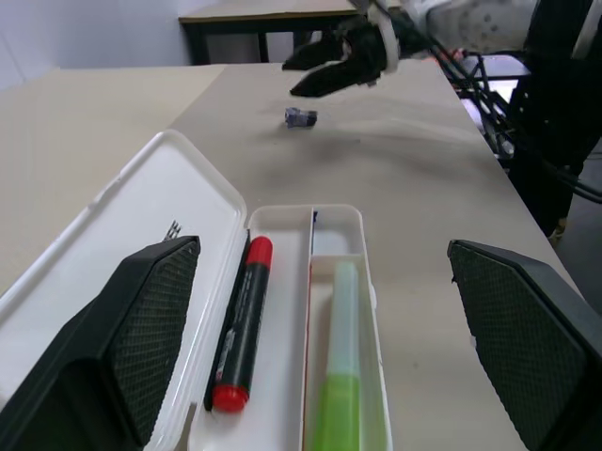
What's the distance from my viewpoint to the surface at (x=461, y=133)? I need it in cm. I'd say 40.8 cm.
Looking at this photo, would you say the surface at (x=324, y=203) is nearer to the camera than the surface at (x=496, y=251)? Nope.
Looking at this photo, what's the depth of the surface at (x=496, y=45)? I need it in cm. 33.6 cm.
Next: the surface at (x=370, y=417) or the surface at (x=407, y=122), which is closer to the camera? Closer: the surface at (x=370, y=417)
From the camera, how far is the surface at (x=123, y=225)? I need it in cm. I'd estimate 16.7 cm.
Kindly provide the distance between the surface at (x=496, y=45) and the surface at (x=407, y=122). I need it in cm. About 12.3 cm apart.
